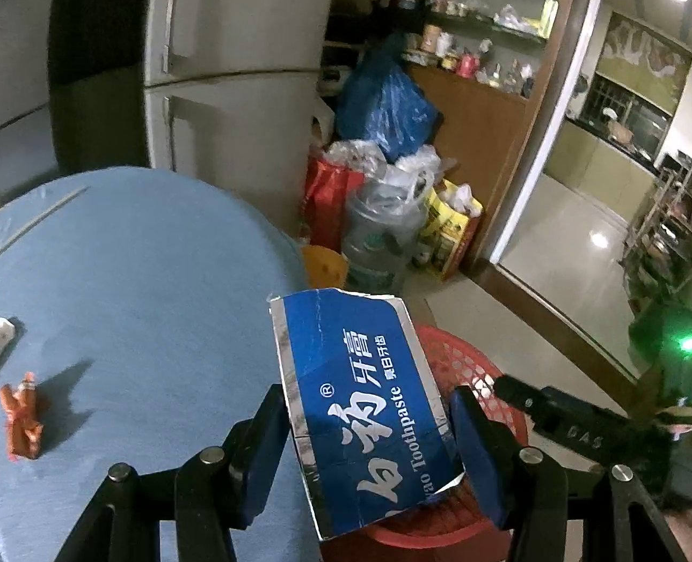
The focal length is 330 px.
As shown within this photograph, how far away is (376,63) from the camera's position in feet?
3.681

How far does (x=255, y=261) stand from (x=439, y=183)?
1.106m

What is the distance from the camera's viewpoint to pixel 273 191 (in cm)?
102.1

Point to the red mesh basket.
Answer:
(453, 362)

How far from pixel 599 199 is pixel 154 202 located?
372.0 cm

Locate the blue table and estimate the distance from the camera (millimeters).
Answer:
(126, 282), 286 millimeters

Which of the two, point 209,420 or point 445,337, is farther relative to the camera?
point 445,337

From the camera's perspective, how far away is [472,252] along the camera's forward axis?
130.1cm

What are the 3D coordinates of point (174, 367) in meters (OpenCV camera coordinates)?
(-0.136, 0.065, 0.228)

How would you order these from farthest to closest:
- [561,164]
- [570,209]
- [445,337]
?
[561,164] > [570,209] > [445,337]

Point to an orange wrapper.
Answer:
(22,421)

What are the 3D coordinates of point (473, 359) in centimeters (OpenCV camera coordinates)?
(14.4, 8.8, 34.3)

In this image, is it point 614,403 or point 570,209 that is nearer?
point 614,403

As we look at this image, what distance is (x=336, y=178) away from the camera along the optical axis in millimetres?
1066

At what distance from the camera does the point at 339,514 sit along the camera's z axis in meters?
0.082

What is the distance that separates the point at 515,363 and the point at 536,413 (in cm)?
102.6

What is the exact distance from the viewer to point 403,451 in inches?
3.82

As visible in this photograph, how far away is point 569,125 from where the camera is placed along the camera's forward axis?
2611mm

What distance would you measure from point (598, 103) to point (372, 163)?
12.179 feet

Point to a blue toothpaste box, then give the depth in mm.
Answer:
(362, 405), 103 mm

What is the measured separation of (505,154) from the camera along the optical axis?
1.027 metres
